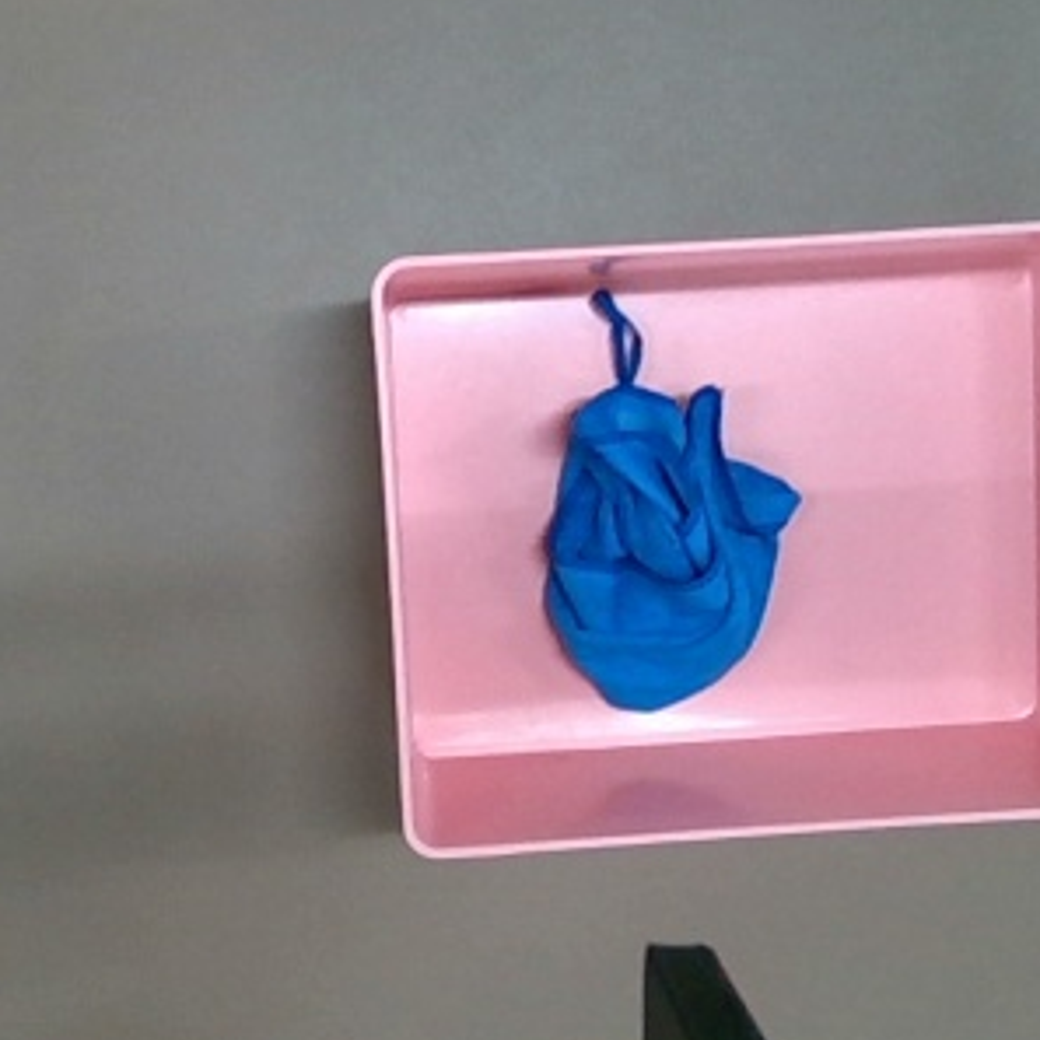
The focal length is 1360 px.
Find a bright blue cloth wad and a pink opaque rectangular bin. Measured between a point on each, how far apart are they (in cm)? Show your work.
Bright blue cloth wad: at (663, 527), depth ≈ 58.1 cm
Pink opaque rectangular bin: at (968, 397), depth ≈ 62.6 cm
Difference in the image plane ≈ 16.4 cm
Depth difference = 62.6 - 58.1 = 4.5 cm
Straight-line distance = √(difference in the image plane² + depth difference²) = √(16.4² + 4.5²) = 17.0 cm
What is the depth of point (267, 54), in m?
0.609
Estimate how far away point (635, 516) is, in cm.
58.6
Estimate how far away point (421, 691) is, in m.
0.640
